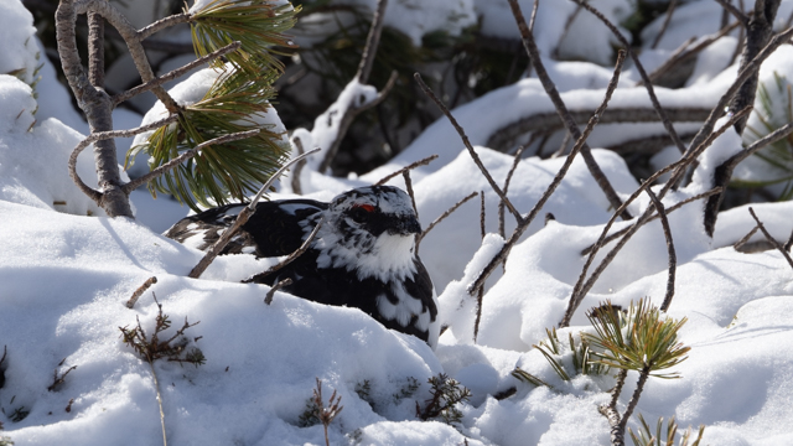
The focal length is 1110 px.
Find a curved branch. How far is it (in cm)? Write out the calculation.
Pixel: (470, 149)
Edges: (416, 73), (521, 222)
Size in the image = sqrt((521 - 416)^2 + (222 - 73)^2) = 182 px
Physical size ≈ 17.1 cm
Distance from the camera = focal length * physical size / size in the image = 1110 * 17.1 / 182 = 104.3 cm
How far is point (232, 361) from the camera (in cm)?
80.8
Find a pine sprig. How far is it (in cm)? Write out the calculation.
Pixel: (219, 159)
Edges: (155, 195), (276, 73)
Size in the image = sqrt((276 - 155)^2 + (195 - 73)^2) = 172 px
Physical size ≈ 16.3 cm
Distance from the camera = focal length * physical size / size in the image = 1110 * 16.3 / 172 = 105.2 cm
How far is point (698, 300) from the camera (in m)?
1.090
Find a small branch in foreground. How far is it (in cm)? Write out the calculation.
Pixel: (553, 183)
Edges: (471, 292), (622, 52)
Size in the image = sqrt((622 - 471)^2 + (292 - 52)^2) = 284 px
Physical size ≈ 27.2 cm
Distance from the camera = focal length * physical size / size in the image = 1110 * 27.2 / 284 = 106.3 cm
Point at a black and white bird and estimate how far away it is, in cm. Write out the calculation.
Pixel: (336, 253)
Edges: (180, 221), (430, 280)
Size in the image = sqrt((430 - 180)^2 + (280 - 221)^2) = 257 px
Physical size ≈ 26.2 cm
Distance from the camera = focal length * physical size / size in the image = 1110 * 26.2 / 257 = 113.2 cm
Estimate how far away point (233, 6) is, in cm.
99.6
